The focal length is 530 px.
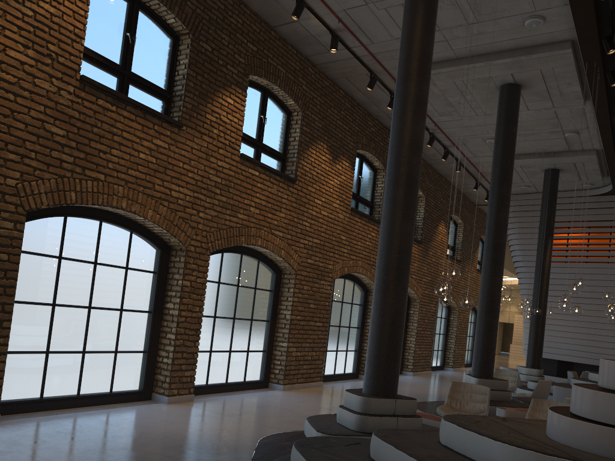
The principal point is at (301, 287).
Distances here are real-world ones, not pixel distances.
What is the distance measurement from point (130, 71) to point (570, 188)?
13970mm

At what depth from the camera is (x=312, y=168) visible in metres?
10.1

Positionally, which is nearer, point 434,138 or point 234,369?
point 234,369

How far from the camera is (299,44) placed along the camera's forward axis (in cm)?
927

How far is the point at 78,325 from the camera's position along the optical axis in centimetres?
661

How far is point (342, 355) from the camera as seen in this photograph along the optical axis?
40.9 ft

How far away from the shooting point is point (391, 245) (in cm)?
567

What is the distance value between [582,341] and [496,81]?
9716mm

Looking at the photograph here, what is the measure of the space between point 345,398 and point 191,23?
5.48 m

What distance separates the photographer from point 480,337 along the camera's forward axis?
937 centimetres

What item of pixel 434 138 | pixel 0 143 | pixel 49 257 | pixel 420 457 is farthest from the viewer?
pixel 434 138

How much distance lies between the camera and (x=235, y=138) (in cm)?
825

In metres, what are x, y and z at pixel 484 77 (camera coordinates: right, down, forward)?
(3.27, -3.74, 9.42)

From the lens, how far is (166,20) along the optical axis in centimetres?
721

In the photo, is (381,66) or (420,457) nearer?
(420,457)

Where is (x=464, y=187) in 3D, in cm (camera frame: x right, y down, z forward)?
(536, -329, 1738)

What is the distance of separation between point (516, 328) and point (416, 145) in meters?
32.2

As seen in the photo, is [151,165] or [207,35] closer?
[151,165]

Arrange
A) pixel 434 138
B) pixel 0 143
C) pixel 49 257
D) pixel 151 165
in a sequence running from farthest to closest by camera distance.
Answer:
1. pixel 434 138
2. pixel 151 165
3. pixel 49 257
4. pixel 0 143

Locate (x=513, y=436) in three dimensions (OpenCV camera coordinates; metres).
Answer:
(1.28, 0.89, 3.19)

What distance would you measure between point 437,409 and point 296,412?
2063 mm

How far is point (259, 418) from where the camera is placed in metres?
7.22

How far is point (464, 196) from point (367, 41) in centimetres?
1055
